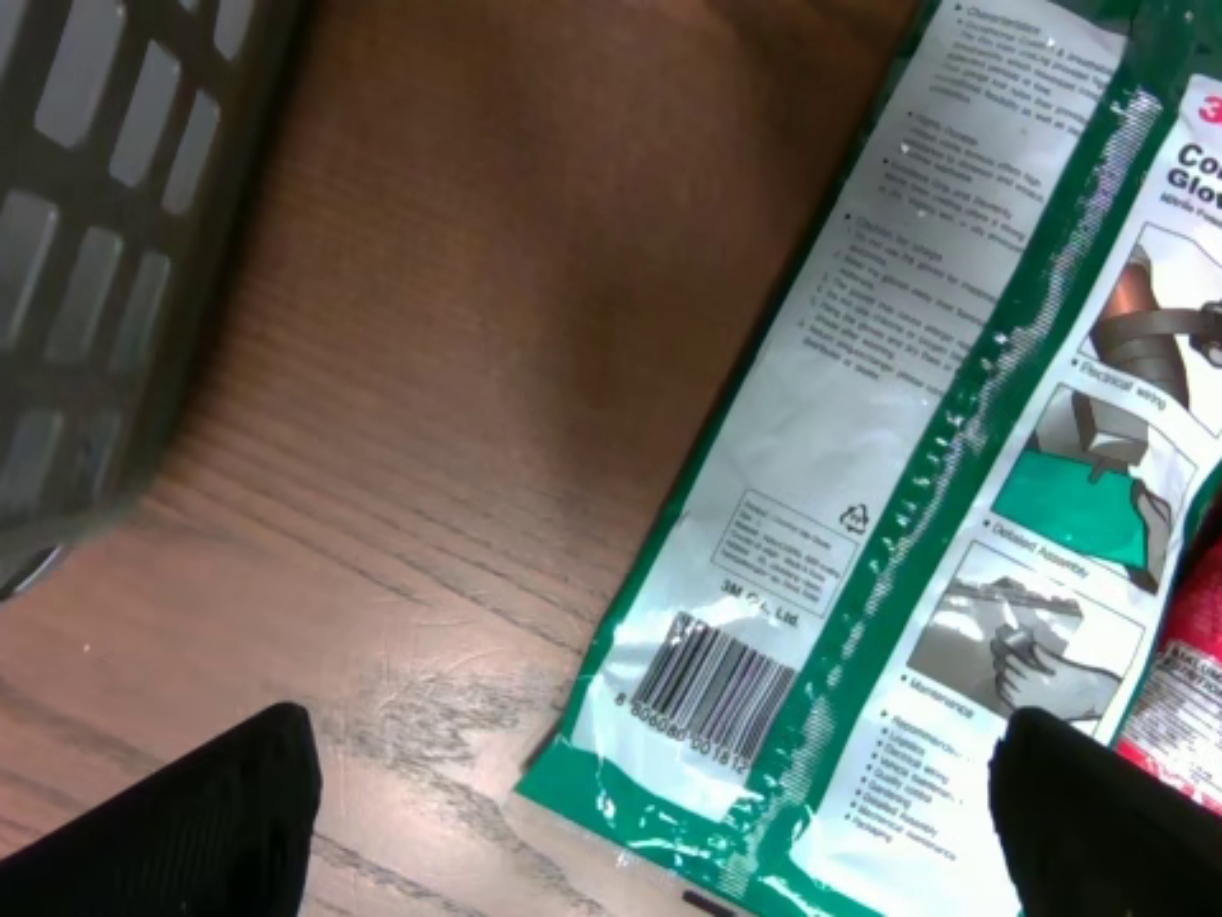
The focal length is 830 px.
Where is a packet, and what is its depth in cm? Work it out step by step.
Location: (1093, 225)
Edges: (770, 316), (1190, 534)
Size in the image = sqrt((1190 - 770)^2 + (534 - 316)^2) = 473 px
Real size ≈ 12.6 cm
Distance = focal length * real size / size in the image = 830 * 12.6 / 473 = 22.1 cm
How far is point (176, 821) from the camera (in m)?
0.071
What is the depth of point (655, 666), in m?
0.223
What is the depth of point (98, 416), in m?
0.175
